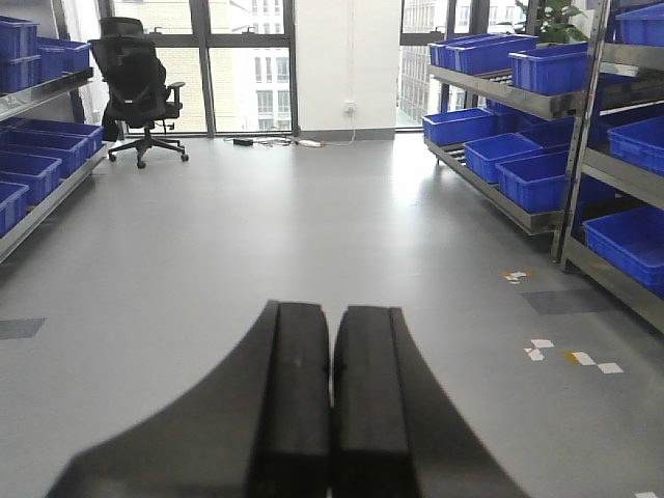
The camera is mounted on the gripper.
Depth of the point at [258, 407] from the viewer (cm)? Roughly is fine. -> around 8 centimetres
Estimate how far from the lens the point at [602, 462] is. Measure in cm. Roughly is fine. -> around 132 centimetres
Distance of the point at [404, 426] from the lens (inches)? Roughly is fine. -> around 3 inches
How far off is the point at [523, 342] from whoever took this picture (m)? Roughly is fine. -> around 1.77 metres
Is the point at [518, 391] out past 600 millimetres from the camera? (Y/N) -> Y
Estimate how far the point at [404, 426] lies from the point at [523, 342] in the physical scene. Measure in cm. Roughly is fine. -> around 186 centimetres
